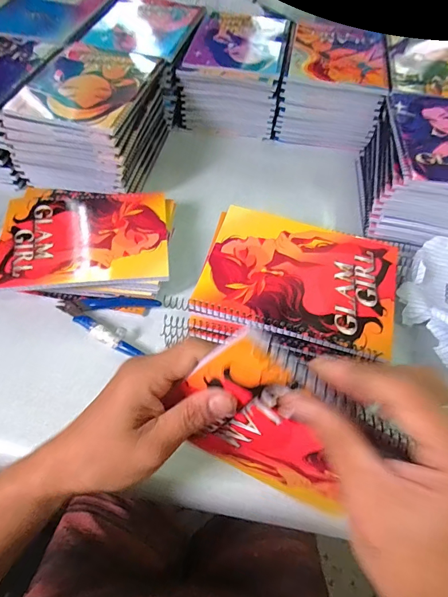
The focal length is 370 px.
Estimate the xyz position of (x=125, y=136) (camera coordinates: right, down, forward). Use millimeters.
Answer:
(-127, -208, 478)

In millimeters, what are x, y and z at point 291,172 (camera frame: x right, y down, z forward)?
(109, -203, 597)

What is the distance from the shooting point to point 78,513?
449 millimetres

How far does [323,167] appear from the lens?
0.60 m

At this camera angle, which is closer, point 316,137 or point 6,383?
point 6,383

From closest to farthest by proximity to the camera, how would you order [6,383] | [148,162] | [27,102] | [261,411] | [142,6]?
[261,411]
[6,383]
[27,102]
[148,162]
[142,6]

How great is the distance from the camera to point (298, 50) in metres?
0.58

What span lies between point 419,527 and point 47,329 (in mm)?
389

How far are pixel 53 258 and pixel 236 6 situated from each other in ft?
1.99

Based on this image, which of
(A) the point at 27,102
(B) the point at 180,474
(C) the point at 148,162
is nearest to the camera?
(B) the point at 180,474

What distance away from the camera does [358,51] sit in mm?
593

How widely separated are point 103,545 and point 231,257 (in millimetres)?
358

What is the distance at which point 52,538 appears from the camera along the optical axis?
45.0 cm

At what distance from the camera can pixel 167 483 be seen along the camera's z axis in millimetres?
340

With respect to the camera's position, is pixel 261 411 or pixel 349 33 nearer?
pixel 261 411

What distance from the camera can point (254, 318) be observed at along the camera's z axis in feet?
1.18

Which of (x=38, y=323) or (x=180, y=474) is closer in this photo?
(x=180, y=474)

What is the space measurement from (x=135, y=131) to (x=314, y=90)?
278mm

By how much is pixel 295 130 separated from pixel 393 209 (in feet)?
0.81

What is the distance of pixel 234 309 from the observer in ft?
1.19

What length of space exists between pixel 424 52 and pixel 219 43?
331 millimetres

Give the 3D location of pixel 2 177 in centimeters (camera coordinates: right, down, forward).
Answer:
(-31.6, -17.3, 53.0)

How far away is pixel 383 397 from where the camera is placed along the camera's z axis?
0.522 ft
